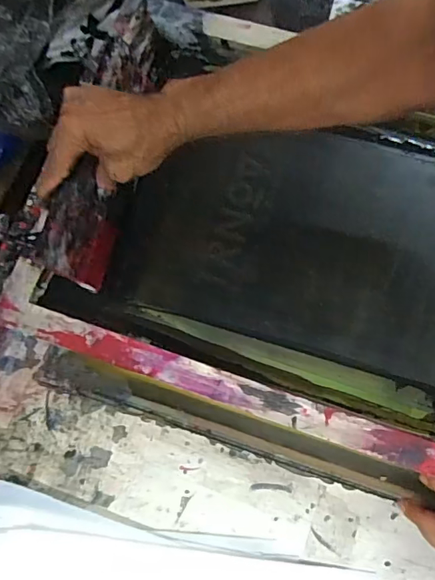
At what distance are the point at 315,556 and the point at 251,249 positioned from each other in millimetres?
325

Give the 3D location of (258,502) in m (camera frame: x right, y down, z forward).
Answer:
(0.048, 0.221, 0.468)

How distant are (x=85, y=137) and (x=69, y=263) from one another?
117 millimetres

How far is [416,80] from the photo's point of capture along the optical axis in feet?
1.11

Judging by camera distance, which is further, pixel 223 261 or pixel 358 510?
pixel 223 261

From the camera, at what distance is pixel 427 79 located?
33.4 cm

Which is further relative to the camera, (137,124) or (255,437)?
(255,437)

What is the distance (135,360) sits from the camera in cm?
48.4

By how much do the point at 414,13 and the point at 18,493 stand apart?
21.77 inches

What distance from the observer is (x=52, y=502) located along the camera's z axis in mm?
513

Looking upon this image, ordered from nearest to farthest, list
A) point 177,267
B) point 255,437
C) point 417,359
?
point 417,359 → point 255,437 → point 177,267

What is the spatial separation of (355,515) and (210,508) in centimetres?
14.9

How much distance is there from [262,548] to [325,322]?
23.5 cm

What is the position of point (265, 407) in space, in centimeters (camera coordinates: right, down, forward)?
(5.1, 11.3, 43.3)

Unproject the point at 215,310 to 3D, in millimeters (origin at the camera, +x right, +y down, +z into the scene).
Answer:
(8, 26, 517)

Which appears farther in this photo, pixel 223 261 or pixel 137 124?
pixel 223 261

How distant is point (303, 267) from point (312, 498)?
0.24 metres

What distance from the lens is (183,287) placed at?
535 mm

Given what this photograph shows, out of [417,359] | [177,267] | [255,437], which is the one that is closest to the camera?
[417,359]

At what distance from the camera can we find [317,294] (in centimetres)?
48.3

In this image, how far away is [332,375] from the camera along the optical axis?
1.501 feet

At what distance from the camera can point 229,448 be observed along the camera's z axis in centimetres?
49.3

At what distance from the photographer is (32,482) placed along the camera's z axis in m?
0.53
